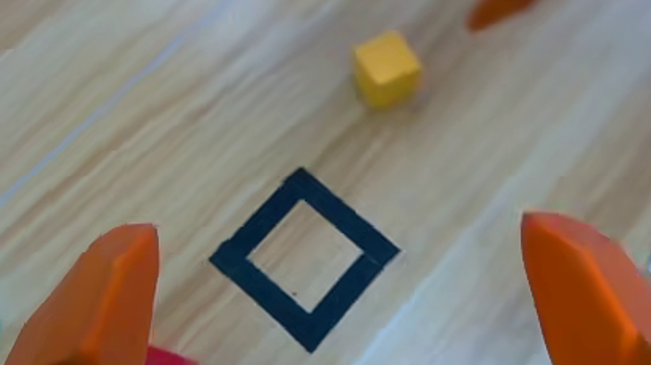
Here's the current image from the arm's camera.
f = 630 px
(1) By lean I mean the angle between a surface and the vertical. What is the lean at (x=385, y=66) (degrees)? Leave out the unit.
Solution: 88
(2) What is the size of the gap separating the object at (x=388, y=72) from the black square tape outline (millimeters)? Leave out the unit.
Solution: 72
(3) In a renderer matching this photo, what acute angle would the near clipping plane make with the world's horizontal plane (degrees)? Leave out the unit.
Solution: 22
